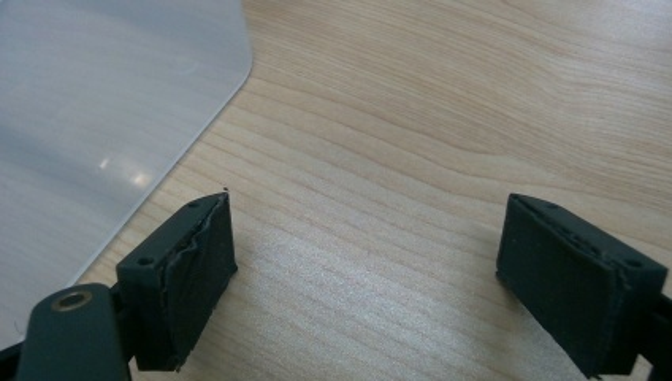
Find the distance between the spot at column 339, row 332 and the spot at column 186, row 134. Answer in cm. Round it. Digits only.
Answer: 9
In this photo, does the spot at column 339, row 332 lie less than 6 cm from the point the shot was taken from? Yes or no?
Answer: no
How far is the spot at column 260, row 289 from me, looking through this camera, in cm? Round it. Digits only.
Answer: 10
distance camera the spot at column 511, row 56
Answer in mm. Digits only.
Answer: 147
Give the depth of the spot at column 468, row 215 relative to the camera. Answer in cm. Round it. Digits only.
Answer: 11
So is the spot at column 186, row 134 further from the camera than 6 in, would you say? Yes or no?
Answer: no
